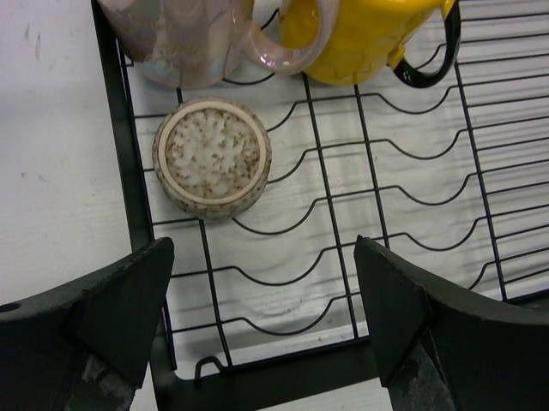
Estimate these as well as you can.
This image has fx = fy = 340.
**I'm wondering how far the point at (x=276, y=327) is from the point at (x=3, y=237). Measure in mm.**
They're about 197 millimetres apart.

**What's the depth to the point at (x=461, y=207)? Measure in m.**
Looks like 0.276 metres.

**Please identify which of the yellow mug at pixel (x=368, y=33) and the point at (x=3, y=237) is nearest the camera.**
The yellow mug at pixel (x=368, y=33).

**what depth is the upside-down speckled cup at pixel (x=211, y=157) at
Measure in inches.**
Roughly 7.2 inches.

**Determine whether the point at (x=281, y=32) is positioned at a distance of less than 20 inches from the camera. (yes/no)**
Yes.

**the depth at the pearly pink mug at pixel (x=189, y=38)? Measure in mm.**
The camera is 174 millimetres from the pearly pink mug at pixel (x=189, y=38).

